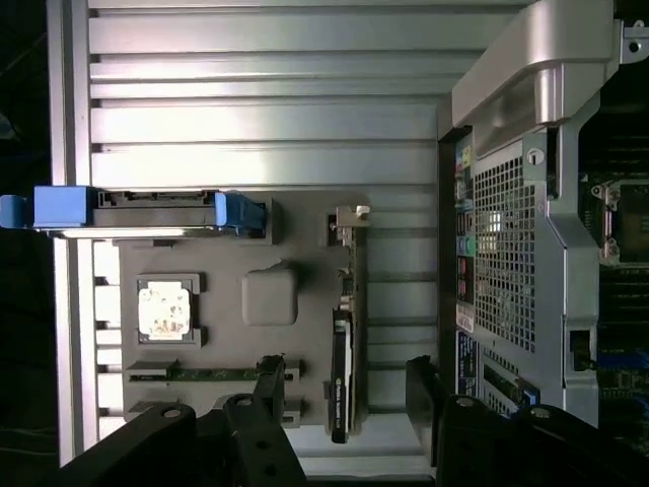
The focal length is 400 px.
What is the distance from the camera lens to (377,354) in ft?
1.20

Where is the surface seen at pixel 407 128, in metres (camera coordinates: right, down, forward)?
(0.075, -0.107, 0.356)

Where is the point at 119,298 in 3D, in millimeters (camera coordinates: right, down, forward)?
(-187, 46, 363)

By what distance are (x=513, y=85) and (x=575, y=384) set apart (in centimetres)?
15.6

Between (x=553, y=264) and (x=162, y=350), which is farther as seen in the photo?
(x=162, y=350)

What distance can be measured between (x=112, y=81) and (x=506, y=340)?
0.39 metres

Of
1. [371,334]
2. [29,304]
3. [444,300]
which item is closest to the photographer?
[444,300]

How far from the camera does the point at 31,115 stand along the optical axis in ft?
4.01

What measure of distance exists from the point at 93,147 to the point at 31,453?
1.41 meters

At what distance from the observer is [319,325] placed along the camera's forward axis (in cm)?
35.9

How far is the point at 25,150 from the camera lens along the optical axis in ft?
4.02

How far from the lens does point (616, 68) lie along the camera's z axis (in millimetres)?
189

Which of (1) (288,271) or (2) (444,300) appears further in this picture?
(2) (444,300)

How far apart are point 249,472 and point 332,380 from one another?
0.716 feet

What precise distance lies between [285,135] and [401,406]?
0.879 feet

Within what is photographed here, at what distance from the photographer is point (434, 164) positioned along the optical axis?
357mm

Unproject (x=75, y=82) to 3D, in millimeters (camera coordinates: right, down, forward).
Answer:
(-226, -151, 360)

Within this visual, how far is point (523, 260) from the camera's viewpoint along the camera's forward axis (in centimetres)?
22.7

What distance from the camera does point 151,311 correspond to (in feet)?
1.12

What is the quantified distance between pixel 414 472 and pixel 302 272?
213 mm

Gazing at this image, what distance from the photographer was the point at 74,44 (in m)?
0.36

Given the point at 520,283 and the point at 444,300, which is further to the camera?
the point at 444,300

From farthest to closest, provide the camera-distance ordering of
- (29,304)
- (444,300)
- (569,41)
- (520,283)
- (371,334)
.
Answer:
(29,304), (371,334), (444,300), (520,283), (569,41)
